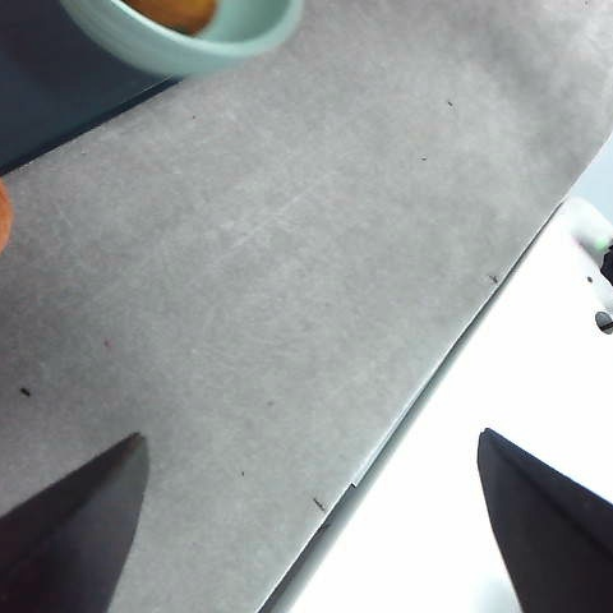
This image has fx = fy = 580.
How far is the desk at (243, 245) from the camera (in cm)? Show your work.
Physical size ≈ 25.2 cm
Edges: (90, 133), (426, 379)
Size in the image = √((426 - 90)² + (379 - 133)²) = 416 px
Depth = focal length × physical size / size in the image = 580 × 25.2 / 416 = 35.1 cm
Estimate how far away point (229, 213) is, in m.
0.357
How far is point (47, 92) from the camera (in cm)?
33.1
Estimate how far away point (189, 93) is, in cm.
37.8
